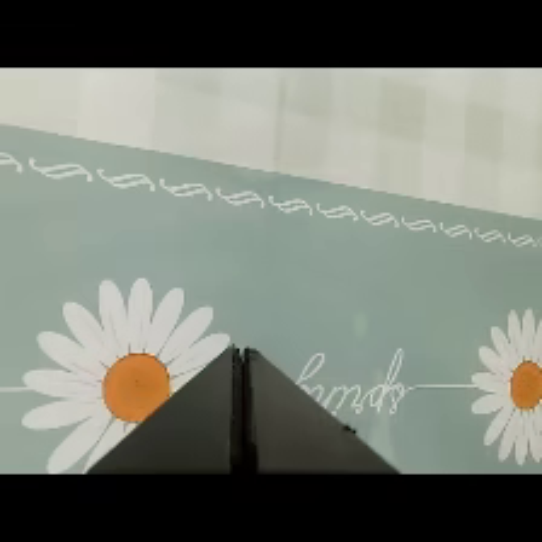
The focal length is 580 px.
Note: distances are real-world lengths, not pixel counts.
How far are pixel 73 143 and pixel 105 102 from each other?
0.03 m

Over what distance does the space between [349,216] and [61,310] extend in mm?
192

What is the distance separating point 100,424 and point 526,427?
0.33 m

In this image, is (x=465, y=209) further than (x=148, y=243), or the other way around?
(x=465, y=209)

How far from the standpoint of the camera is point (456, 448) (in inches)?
16.75

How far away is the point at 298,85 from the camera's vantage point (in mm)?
365

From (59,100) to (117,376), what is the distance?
0.15m

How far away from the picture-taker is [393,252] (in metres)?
0.40

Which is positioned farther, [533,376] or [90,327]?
[533,376]

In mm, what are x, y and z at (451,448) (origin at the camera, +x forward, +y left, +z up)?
(424, -145, -123)

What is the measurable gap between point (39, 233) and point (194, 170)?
0.09 meters

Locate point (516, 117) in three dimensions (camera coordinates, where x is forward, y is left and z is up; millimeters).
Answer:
(451, -205, 127)

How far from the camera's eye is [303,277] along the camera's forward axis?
1.208ft

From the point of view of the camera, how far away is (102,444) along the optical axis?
311 millimetres

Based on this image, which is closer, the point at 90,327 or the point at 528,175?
the point at 90,327

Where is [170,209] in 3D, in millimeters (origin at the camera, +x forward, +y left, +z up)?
(329, 46, 40)

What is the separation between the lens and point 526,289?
0.46 meters

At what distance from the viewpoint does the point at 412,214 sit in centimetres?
40.8

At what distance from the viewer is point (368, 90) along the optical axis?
0.39 metres

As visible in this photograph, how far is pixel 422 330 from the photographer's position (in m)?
0.41

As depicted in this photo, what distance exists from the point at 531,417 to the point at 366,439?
0.16 meters
